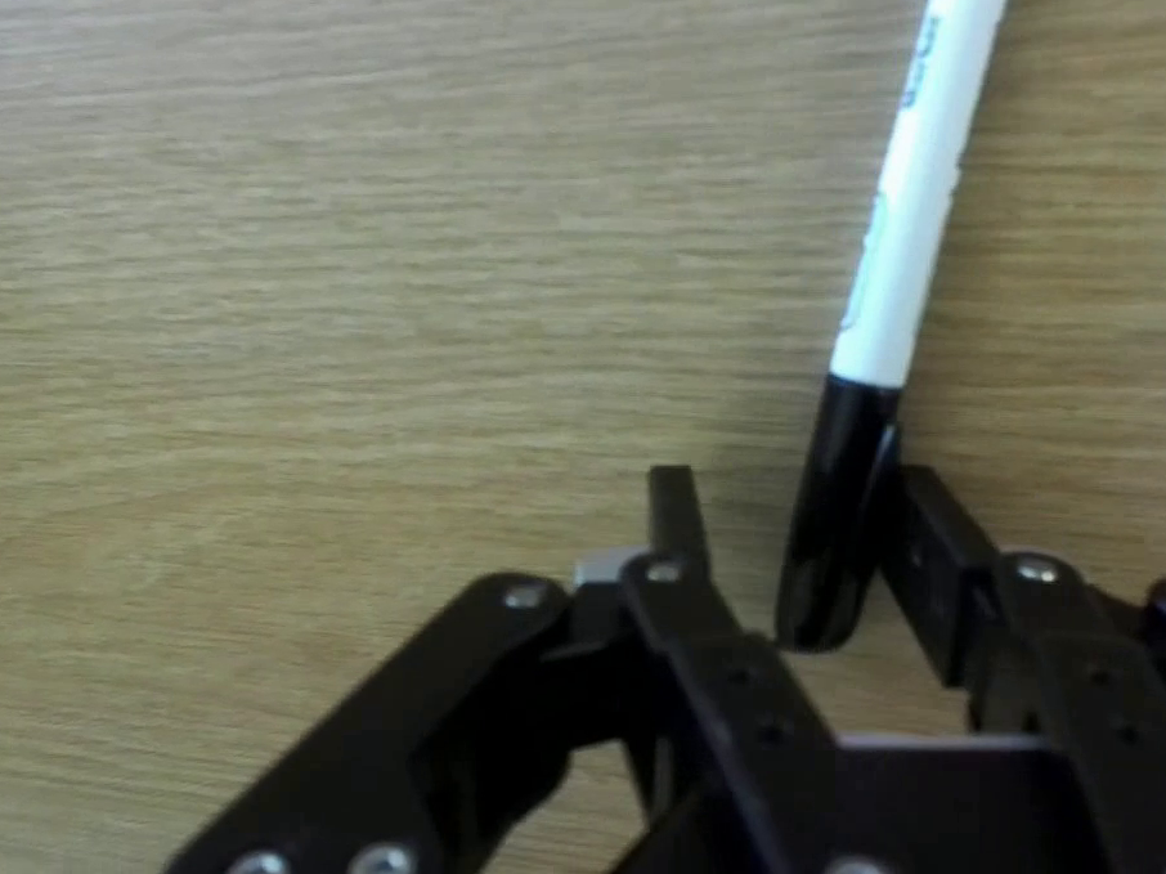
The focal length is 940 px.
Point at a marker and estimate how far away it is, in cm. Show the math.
Location: (850, 425)
Edges: (852, 284), (925, 302)
Apparent size = √((925 - 852)² + (302 - 284)²) = 75 px
Real size ≈ 1.2 cm
Depth = focal length × real size / apparent size = 940 × 1.2 / 75 = 15.0 cm
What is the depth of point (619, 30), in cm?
16.9
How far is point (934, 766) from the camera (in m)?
0.09
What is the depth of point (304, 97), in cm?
18.6
